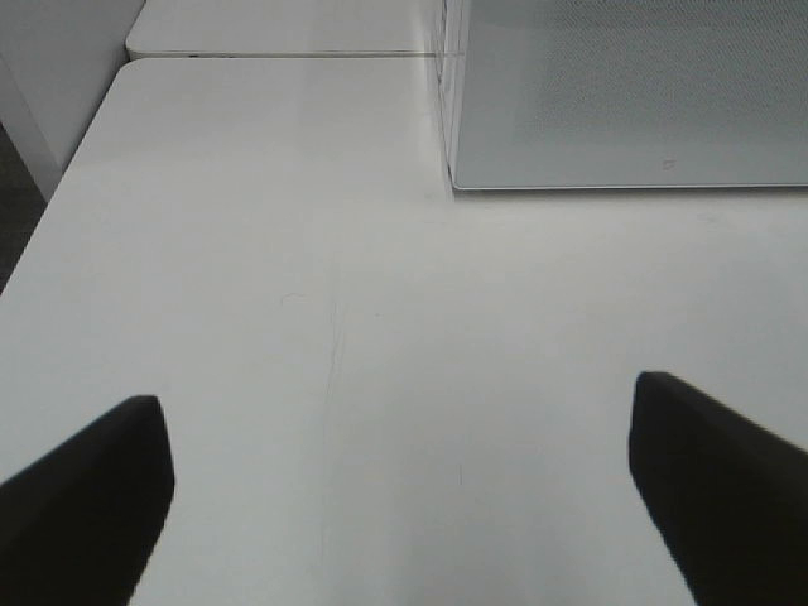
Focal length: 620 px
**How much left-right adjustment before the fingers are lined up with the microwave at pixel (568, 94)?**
13.1 centimeters right

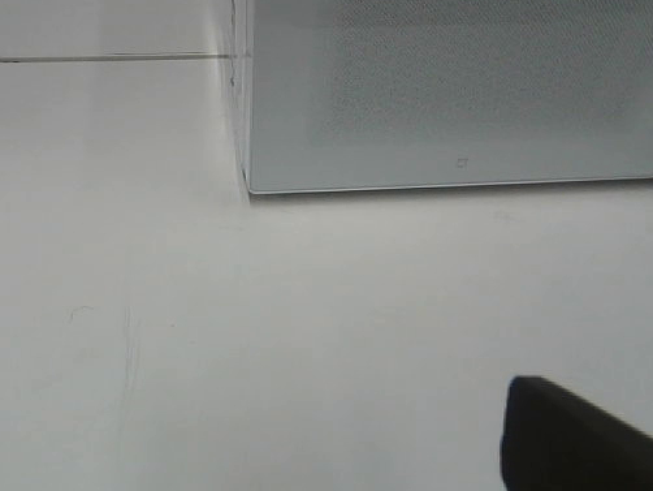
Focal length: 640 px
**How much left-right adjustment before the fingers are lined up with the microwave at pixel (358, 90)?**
8.7 centimeters right

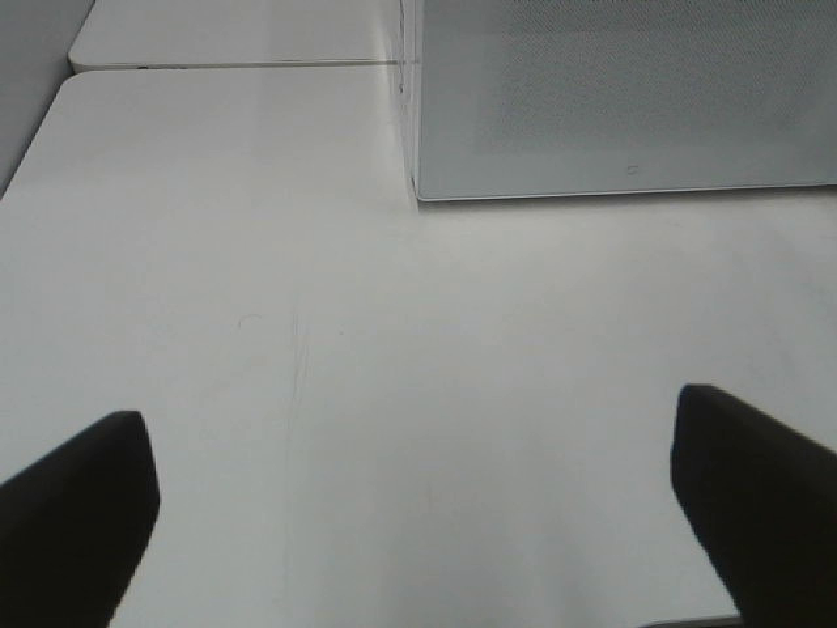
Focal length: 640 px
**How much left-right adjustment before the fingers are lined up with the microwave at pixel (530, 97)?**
8.9 centimeters right

